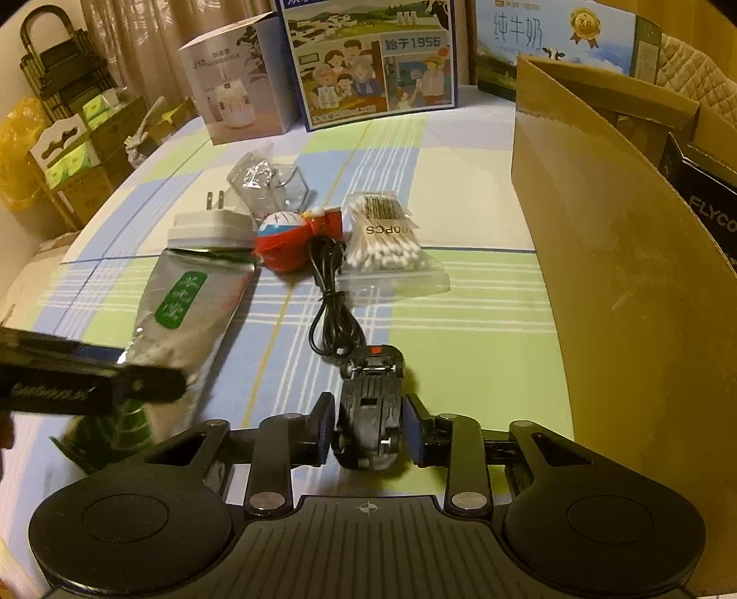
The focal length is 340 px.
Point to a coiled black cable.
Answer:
[330,295]

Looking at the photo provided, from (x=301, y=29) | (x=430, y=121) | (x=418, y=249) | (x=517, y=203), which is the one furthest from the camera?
(x=430, y=121)

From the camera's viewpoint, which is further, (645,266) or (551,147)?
(551,147)

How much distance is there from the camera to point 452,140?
36.6cm

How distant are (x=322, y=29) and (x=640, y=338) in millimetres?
455

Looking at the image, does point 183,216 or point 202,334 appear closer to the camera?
point 202,334

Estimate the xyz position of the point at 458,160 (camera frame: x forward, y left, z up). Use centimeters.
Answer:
(33.6, -9.9, 17.1)

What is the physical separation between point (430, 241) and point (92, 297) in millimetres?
356

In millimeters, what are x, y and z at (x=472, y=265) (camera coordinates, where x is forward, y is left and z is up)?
(243, -77, 39)

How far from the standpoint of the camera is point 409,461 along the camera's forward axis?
165 mm

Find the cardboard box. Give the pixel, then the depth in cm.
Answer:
(622, 277), 10.7 cm

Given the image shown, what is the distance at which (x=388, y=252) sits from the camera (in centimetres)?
22.7

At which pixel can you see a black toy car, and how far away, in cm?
(371, 396), 14.4 cm

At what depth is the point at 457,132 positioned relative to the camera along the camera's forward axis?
0.381m

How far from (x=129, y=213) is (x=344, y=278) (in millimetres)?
385

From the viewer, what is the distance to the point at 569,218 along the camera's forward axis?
0.532ft

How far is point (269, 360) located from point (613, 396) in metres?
0.194

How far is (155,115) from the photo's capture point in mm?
889

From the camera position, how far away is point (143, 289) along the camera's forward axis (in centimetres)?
28.5

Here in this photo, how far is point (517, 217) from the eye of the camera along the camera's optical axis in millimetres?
270
